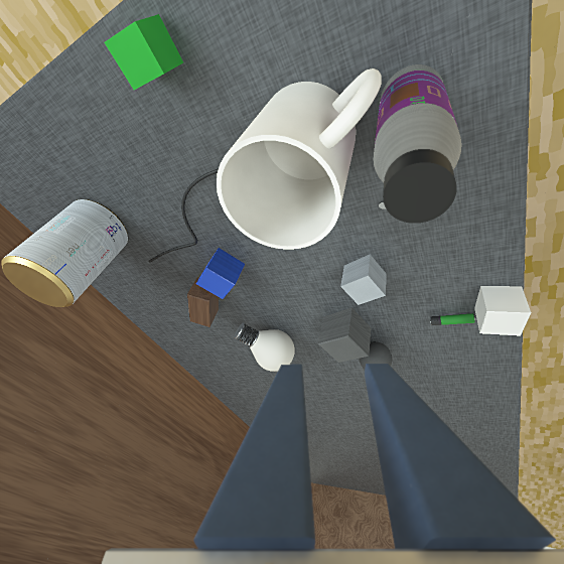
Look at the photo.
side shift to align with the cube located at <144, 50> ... 111 mm to the left.
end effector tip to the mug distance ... 222 mm.
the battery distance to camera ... 359 mm.
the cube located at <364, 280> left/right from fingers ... 64 mm to the right.
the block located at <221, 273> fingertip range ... 280 mm.
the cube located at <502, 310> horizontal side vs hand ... Right.
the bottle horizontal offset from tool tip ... 44 mm to the right.
